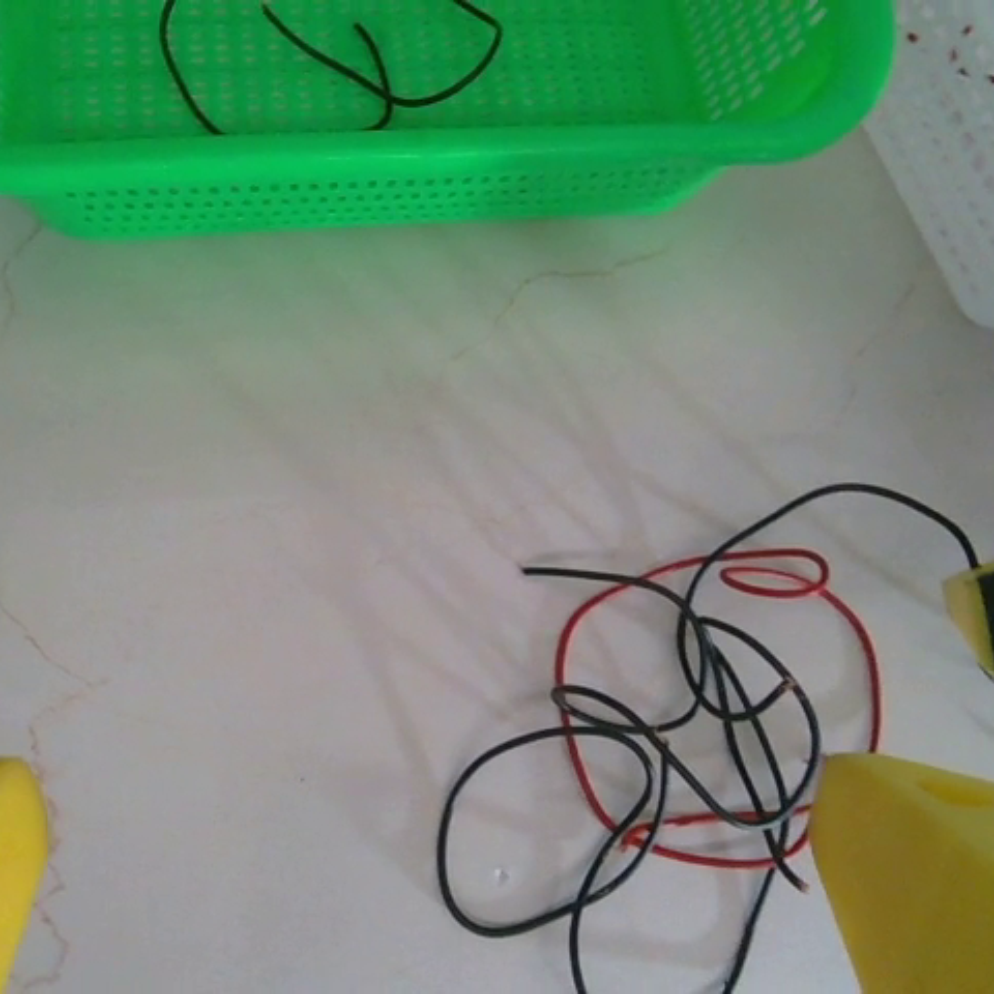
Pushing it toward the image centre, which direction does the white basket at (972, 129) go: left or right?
Left
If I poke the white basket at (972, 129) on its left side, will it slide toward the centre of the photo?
No
